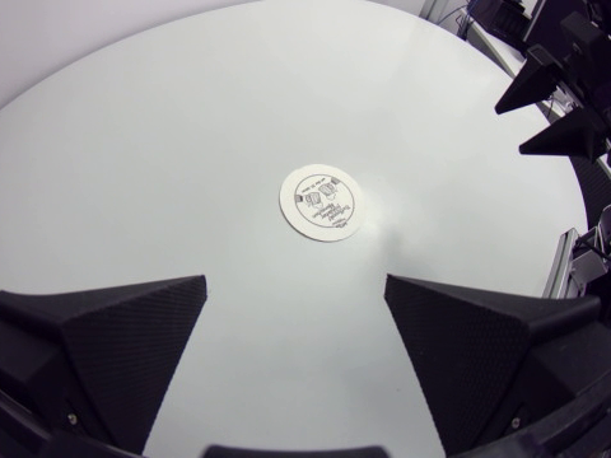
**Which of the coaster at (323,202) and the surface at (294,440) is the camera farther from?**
coaster at (323,202)

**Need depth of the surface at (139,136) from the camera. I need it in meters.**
0.324

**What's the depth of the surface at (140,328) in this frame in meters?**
0.067

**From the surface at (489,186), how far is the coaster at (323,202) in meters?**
0.292

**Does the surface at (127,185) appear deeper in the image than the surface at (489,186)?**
nope

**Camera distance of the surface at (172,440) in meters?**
0.193

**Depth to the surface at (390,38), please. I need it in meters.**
0.571

